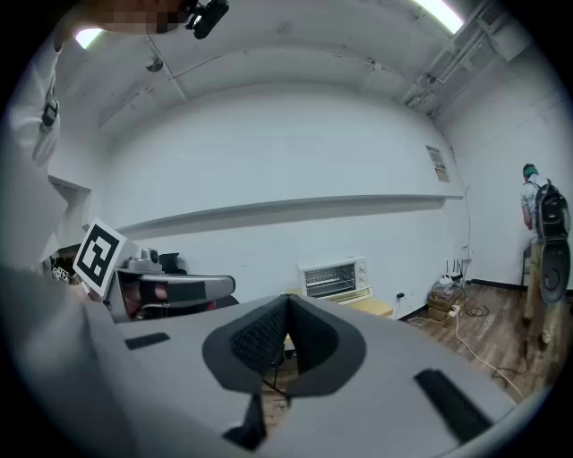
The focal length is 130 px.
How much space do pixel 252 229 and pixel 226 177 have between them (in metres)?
0.499

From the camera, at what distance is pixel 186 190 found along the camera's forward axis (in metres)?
0.998

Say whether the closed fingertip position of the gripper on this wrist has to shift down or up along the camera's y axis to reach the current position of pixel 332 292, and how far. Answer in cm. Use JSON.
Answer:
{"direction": "down", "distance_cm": 34.7}

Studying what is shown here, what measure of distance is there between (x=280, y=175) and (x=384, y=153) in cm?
118.2

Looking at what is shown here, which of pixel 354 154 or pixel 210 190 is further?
pixel 354 154

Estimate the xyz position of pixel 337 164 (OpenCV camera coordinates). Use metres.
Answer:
(0.424, -0.588, 1.124)

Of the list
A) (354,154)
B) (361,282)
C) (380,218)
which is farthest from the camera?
(380,218)

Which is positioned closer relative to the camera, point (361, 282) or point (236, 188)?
point (361, 282)

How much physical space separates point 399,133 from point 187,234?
2741 millimetres

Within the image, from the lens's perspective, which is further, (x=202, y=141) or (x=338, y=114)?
(x=338, y=114)

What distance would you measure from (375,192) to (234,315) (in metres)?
1.401

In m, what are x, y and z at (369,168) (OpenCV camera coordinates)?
(0.771, -0.589, 1.150)

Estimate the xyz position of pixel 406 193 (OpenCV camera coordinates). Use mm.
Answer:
(1249, -377, 1162)

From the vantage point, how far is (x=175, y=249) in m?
1.083

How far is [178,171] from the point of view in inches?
39.49

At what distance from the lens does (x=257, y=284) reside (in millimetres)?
1129

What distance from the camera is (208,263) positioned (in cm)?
110.6

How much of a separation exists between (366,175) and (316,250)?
85.9 centimetres

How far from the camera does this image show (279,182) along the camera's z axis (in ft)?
3.495

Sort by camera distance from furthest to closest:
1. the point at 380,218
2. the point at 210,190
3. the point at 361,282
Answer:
the point at 380,218 → the point at 210,190 → the point at 361,282

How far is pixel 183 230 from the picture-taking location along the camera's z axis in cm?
110.8

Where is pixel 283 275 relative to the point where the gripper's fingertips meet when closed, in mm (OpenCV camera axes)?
(-54, 356, 1049)

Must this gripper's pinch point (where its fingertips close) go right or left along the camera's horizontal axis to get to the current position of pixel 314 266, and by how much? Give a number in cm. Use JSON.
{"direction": "right", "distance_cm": 15.3}

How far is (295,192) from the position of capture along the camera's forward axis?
1067 millimetres

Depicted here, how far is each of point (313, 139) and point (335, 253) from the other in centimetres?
109.9

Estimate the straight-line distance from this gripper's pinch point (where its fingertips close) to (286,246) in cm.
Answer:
108.0

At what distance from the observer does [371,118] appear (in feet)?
4.054
